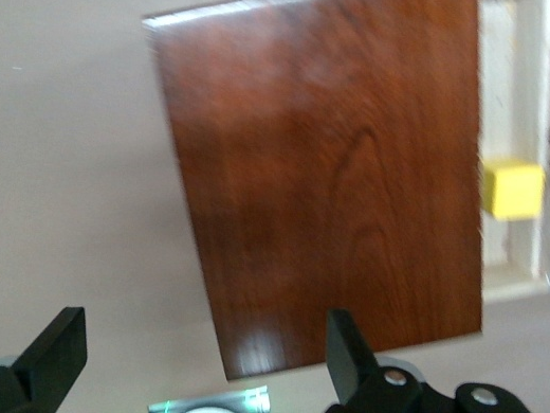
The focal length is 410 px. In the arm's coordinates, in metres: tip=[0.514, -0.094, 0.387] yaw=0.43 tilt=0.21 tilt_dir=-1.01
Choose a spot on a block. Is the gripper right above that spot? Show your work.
Block: at (512, 187)
Spot straight below the gripper: (213, 174)
Error right in the image ≈ 0.294 m
Error up in the image ≈ -0.039 m
Image right, in the arm's axes = (cos(yaw), sin(yaw)) = (cos(0.43), sin(0.43)) = (0.909, 0.417)
Image up, in the arm's axes = (-sin(yaw), cos(yaw)) = (-0.417, 0.909)
Move = error right × image right + error up × image up = 0.294 × (0.909, 0.417) + (-0.039) × (-0.417, 0.909) = (0.284, 0.087) m
Target = tip + move = (0.514, -0.094) + (0.284, 0.087) = (0.798, -0.007) m
Length of the move = √(0.284² + 0.087²) = 0.297 m
Lined up (within 0.02 m)? 0.297 ≥ 0.02, so no
